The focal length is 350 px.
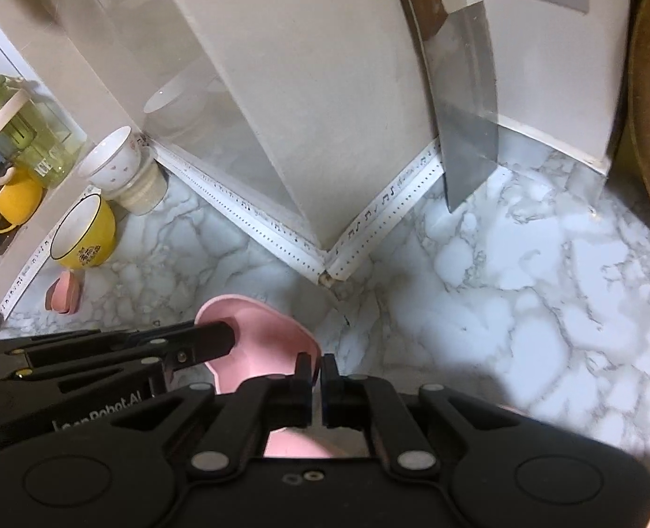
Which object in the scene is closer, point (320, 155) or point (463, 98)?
point (320, 155)

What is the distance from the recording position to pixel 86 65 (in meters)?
0.403

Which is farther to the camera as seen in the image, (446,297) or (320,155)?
(446,297)

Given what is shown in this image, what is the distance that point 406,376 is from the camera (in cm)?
27.4

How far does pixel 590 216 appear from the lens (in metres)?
0.289

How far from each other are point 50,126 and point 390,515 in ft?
2.290

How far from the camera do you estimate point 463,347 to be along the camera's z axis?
0.271 metres

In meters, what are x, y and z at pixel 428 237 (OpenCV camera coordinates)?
(0.103, -0.027, 0.337)

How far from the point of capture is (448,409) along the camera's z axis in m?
0.075

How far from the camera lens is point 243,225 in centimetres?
34.6

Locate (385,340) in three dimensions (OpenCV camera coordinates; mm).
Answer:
(53, 66, 296)

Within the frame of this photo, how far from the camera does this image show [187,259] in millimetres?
431

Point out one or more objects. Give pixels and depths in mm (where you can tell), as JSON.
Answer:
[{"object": "yellow bowl", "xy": [85, 234], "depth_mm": 430}, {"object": "yellow mug", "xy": [11, 203]}, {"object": "green bottle", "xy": [8, 123]}, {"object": "cleaver blade", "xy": [463, 114], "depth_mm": 271}]

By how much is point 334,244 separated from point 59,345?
0.205 meters

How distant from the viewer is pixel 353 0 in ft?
0.545

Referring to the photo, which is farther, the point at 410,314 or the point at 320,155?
the point at 410,314

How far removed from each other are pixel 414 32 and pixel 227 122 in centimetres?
14.8

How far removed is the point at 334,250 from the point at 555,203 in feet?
0.808
